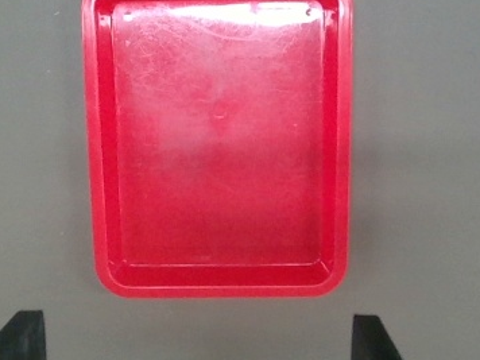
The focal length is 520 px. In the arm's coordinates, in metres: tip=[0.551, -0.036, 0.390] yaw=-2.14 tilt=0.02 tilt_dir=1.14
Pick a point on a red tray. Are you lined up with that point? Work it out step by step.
Red tray: pixel (217, 135)
Where the gripper would land: (230, 148)
Offset right in the image ~ -0.014 m
Offset up in the image ~ 0.014 m
Image right, in the arm's axes = (cos(yaw), sin(yaw)) = (cos(-2.14), sin(-2.14)) = (-0.539, -0.842)
Image up, in the arm's axes = (-sin(yaw), cos(yaw)) = (0.842, -0.539)
Move = offset right * image right + offset up * image up = -0.014 * (-0.539, -0.842) + 0.014 * (0.842, -0.539) = (0.019, 0.004) m
New position = tip + move = (0.551, -0.036) + (0.019, 0.004) = (0.570, -0.032) m
Length of the move = sqrt(0.019**2 + 0.004**2) = 0.019 m
Lined up (within 0.02 m)? 0.019 < 0.02, so yes
